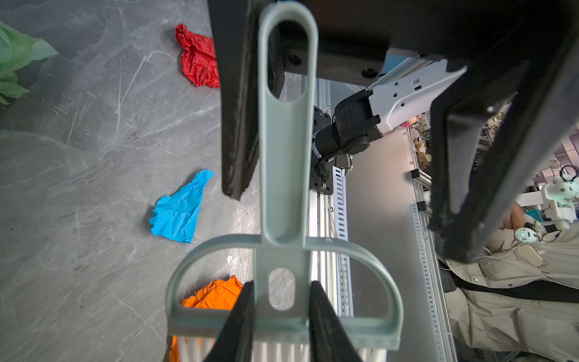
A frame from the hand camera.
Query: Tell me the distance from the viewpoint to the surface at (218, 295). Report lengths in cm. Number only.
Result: 24.7
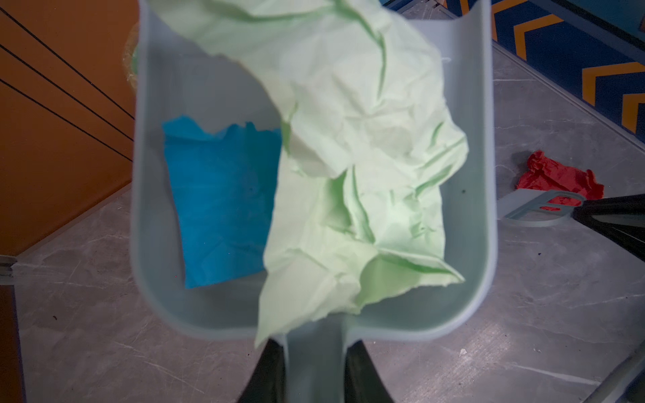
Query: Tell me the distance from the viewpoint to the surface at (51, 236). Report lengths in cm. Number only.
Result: 49.5
